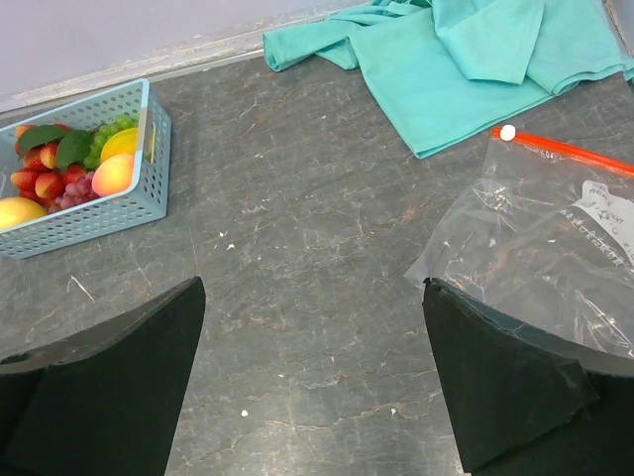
If you want to line up with the bag at (x=536, y=240), is it a left or a right move? Tell me briefly.

In this image, the bag at (x=536, y=240) sits on the gripper's right.

If the end effector travels 10 centimeters straight along where it's pointed, does it stop short of the bag at (x=536, y=240)?

Yes.

How far off is the light blue basket at (x=140, y=205) from the hand's fingertips? Tell me briefly.

Right now, the light blue basket at (x=140, y=205) is 43 centimeters from the gripper tips.

